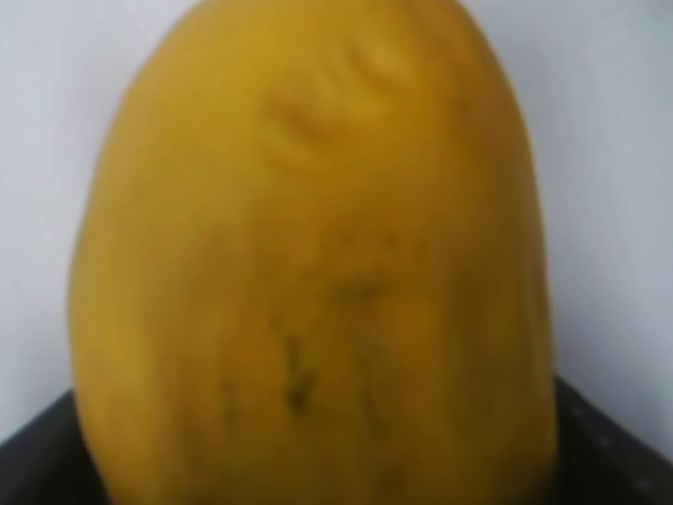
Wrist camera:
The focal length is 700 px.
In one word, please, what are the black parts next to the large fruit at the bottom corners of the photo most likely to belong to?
Gripper
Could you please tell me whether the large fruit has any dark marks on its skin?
Yes, it does.
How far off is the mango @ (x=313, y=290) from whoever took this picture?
7.0 cm from the camera.
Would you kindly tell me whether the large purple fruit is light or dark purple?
The large fruit is actually yellow, not purple.
